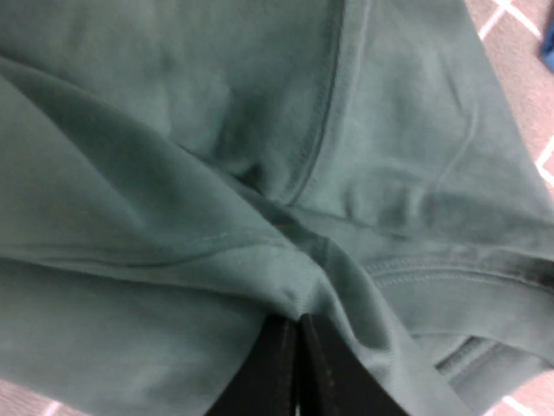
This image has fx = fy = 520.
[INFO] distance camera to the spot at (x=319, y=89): 0.158 m
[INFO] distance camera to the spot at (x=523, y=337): 0.192 m
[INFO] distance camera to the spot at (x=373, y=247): 0.181 m
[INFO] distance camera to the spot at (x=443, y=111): 0.170 m
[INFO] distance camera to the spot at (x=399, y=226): 0.181 m
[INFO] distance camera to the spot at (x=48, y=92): 0.149 m
